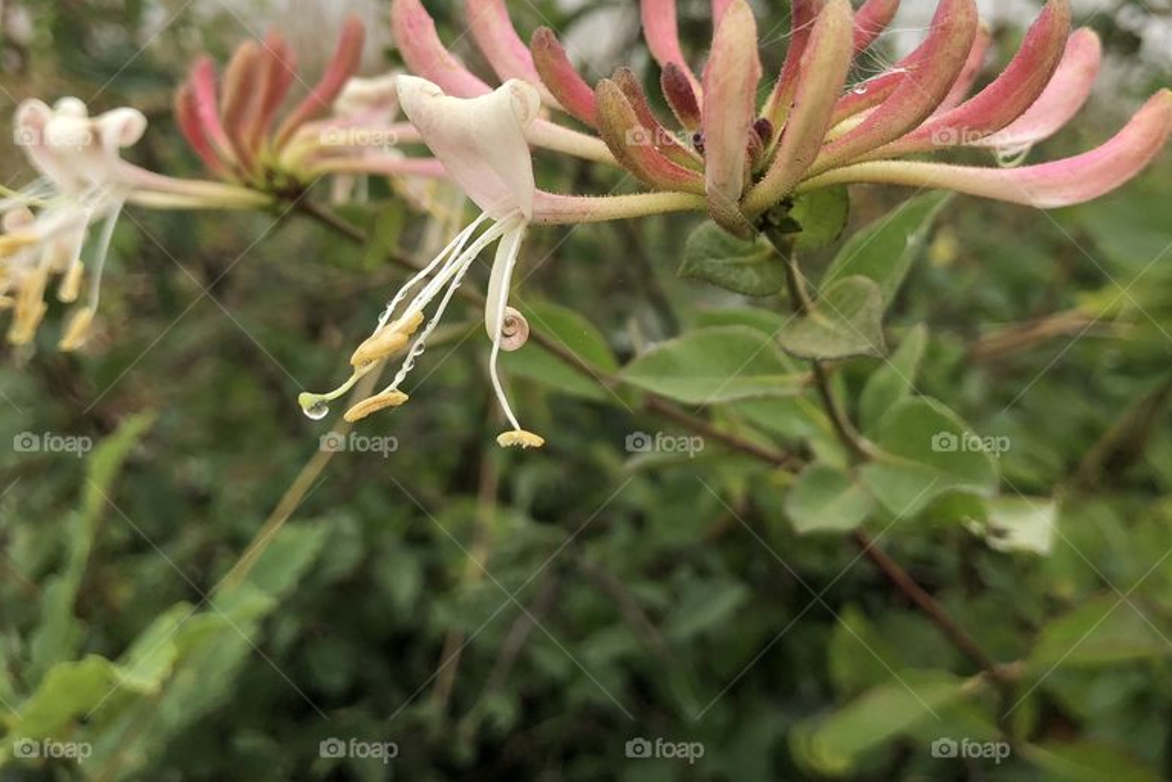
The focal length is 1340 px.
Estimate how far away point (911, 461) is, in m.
0.157
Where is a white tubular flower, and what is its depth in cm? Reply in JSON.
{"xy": [501, 222], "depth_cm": 13.0}
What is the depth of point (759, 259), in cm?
14.1
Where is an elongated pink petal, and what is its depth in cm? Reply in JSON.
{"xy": [1039, 176], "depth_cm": 13.2}
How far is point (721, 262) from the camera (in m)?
0.141
